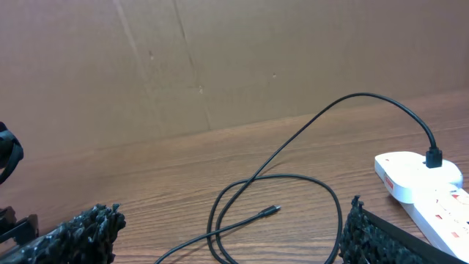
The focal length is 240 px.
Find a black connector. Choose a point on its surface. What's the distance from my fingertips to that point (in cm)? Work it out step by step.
Where the fingertips would meet: at (231, 218), depth ~ 9.5 cm
Black connector: at (434, 162), depth ~ 26.1 cm
Ahead = object depth - fingertip depth = 26.1 - 9.5 = 16.6 cm
Right of the fingertips ~ 22.4 cm
Down from the fingertips ~ 0.0 cm
Distance = sqrt(ahead**2 + right**2 + down**2) = sqrt(16.6**2 + 22.4**2 + 0.0**2) = 27.9 cm
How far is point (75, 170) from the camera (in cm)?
63.8
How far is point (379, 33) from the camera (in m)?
0.52
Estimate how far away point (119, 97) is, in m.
0.66
